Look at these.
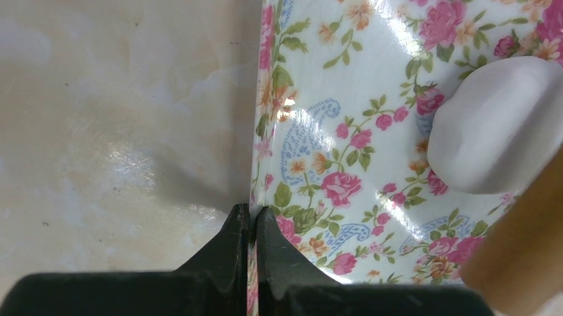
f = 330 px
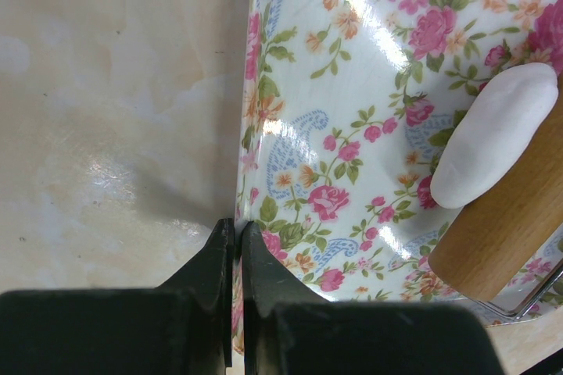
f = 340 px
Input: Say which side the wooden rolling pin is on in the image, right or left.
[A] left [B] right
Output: B
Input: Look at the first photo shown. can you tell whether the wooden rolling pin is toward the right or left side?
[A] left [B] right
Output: B
